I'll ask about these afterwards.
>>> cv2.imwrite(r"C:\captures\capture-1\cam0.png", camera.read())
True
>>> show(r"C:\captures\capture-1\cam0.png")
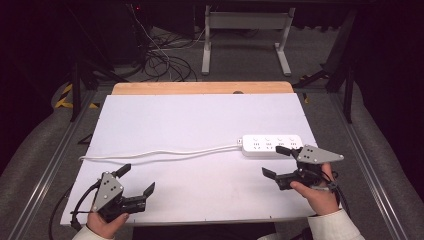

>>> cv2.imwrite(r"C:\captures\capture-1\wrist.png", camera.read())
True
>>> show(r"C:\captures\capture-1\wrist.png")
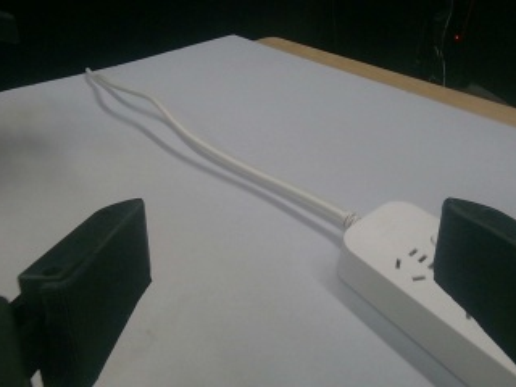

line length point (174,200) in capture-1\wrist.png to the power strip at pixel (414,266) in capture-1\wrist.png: 0.19 metres
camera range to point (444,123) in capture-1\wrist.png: 0.40 metres
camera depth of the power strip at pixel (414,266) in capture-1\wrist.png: 0.20 metres
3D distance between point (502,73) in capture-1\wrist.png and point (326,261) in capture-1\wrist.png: 1.93 metres
